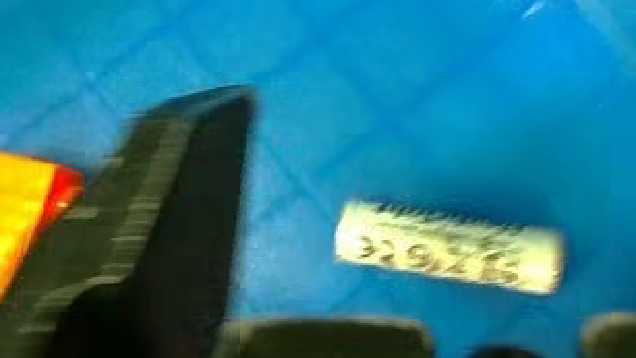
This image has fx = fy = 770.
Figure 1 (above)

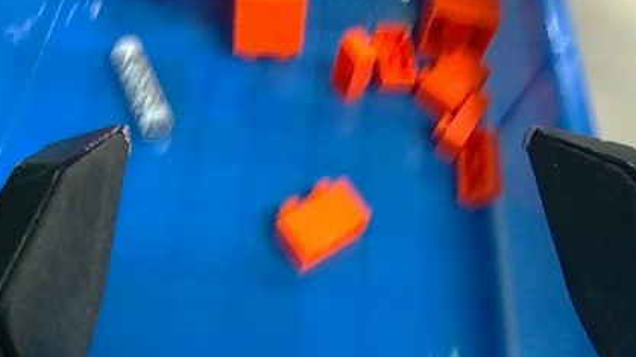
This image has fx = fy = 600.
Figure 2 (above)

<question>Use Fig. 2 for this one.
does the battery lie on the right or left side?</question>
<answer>left</answer>
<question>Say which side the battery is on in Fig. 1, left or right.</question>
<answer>right</answer>
